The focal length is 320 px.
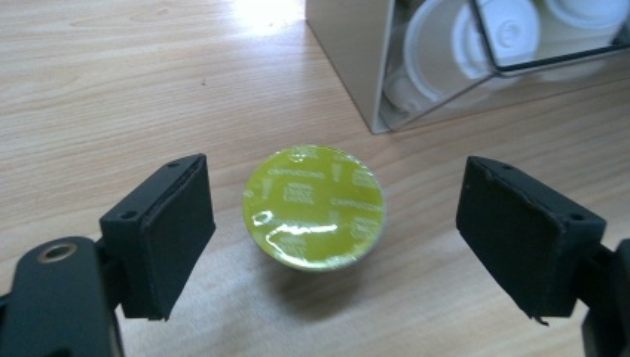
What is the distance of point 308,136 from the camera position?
185 millimetres

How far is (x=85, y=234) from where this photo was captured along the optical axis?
14.4 centimetres

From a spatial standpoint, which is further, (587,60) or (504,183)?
(587,60)

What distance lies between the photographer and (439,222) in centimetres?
16.0

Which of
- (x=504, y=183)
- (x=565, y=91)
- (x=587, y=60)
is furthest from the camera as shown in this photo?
(x=565, y=91)

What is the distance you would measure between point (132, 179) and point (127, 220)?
0.362 feet

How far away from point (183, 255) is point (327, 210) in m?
0.05

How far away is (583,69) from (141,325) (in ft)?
0.81

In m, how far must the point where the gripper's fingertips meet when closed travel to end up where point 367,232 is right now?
0.02

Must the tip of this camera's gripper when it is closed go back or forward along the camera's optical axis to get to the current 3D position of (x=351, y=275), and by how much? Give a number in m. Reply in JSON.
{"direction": "forward", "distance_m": 0.031}

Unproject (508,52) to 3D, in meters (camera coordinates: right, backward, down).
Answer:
(0.075, -0.124, -0.049)

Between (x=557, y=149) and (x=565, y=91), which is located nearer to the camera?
(x=557, y=149)

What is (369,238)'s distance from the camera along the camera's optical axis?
4.52 inches

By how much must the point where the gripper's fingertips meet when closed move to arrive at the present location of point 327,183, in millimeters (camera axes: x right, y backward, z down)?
(-5, -13, 0)

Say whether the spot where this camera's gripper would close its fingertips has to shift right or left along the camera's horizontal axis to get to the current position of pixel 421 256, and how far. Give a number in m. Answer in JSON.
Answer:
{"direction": "right", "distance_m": 0.039}

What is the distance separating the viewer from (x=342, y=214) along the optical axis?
0.389ft

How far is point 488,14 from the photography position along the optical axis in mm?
120

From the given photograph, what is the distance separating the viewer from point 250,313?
0.13 metres

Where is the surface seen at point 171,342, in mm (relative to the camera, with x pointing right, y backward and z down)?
(-55, -123, 63)

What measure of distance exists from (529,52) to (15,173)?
0.788 ft

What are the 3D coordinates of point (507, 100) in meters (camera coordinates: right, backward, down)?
(0.124, -0.206, -0.050)

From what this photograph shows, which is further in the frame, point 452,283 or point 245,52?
point 245,52

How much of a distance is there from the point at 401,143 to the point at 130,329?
0.16 m

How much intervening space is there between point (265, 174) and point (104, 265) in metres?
0.07

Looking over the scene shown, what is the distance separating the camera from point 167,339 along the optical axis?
12.4cm

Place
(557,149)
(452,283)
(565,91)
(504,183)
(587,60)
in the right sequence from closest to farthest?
(504,183), (587,60), (452,283), (557,149), (565,91)

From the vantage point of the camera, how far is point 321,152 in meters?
0.13
